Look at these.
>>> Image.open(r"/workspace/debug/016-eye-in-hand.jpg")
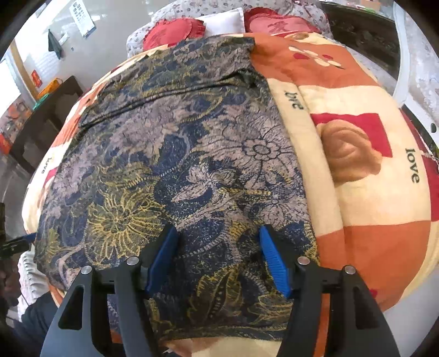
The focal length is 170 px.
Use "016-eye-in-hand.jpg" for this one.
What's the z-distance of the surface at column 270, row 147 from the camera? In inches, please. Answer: 5.7in
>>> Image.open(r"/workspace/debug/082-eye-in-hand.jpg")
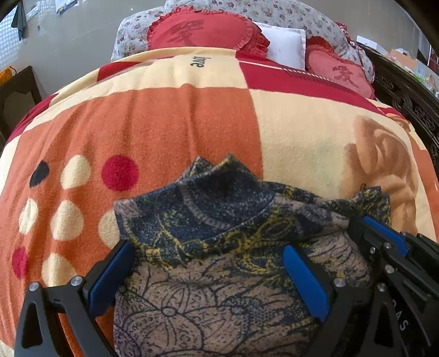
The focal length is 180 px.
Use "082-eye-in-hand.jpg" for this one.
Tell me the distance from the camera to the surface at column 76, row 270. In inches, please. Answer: 3.0in
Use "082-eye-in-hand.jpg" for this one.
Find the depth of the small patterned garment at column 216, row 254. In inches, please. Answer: 3.7in
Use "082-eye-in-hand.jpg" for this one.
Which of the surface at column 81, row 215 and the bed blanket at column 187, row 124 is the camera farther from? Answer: the bed blanket at column 187, row 124
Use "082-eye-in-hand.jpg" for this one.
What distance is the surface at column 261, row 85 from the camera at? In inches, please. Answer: 6.5in
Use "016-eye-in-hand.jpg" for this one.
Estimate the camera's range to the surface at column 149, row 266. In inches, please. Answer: 2.7in
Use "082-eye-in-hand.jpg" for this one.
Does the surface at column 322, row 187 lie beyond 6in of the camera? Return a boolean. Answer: false
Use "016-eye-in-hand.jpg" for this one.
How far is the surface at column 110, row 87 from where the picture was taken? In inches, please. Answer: 13.1in
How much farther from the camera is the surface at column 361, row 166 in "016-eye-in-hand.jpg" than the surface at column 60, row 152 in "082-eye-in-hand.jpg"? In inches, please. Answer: 1.7in
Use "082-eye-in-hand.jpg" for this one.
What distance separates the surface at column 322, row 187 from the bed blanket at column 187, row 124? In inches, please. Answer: 4.5in
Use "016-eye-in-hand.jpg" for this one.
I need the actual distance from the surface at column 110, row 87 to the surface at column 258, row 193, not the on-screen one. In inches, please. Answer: 18.6in
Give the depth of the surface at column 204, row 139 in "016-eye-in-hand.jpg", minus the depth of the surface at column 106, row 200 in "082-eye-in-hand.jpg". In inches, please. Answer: 2.4in
